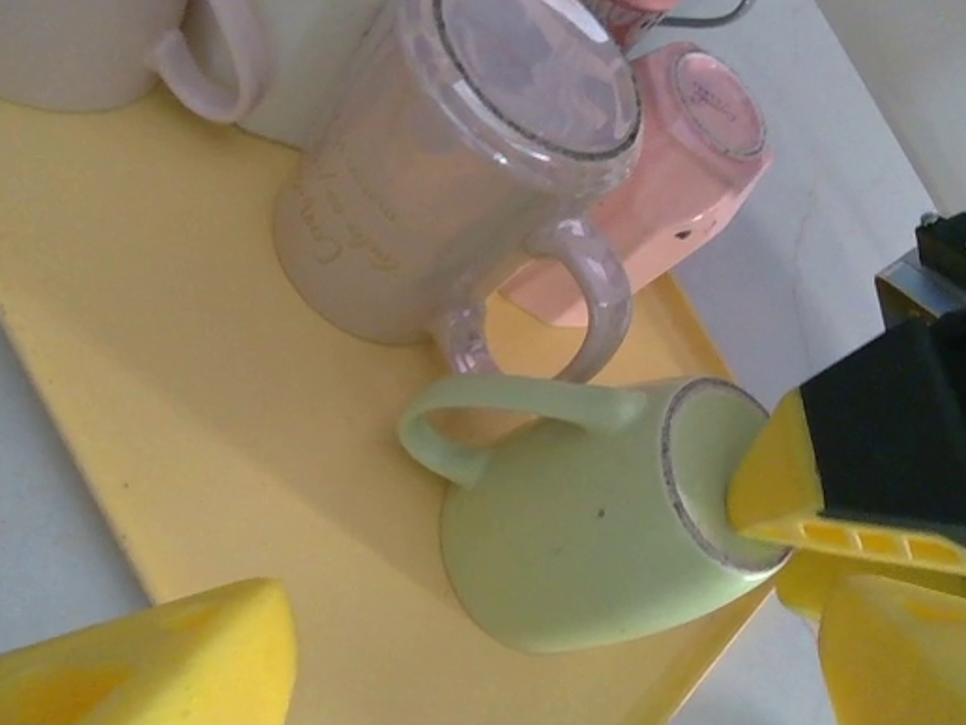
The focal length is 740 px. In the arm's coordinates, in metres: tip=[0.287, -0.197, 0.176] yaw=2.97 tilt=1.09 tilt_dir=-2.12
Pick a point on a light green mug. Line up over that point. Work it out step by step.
Light green mug: pixel (583, 529)
Going straight down, the gripper lands at: (238, 694)
Error right in the image ≈ 0.075 m
Error up in the image ≈ 0.044 m
Image right, in the arm's axes = (cos(yaw), sin(yaw)) = (cos(2.97), sin(2.97)) = (-0.985, 0.171)
Image up, in the arm's axes = (-sin(yaw), cos(yaw)) = (-0.171, -0.985)
Move = error right × image right + error up × image up = 0.075 × (-0.985, 0.171) + 0.044 × (-0.171, -0.985) = (-0.081, -0.031) m
Target = tip + move = (0.287, -0.197) + (-0.081, -0.031) = (0.206, -0.228) m
Distance to move = √((-0.081)² + (-0.031)²) = 0.087 m
Lined up before the move (within 0.02 m)? 0.087 ≥ 0.02, so no
